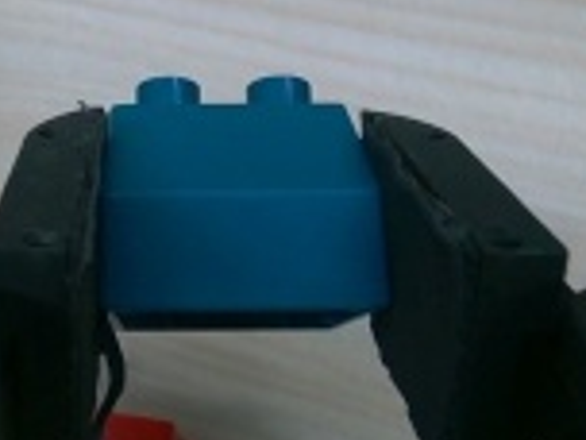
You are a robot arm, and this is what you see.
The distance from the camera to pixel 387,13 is 7.6 in.
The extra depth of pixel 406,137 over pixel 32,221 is 0.9 in.
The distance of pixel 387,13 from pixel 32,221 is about 5.3 in.
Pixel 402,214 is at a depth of 3.5 in.
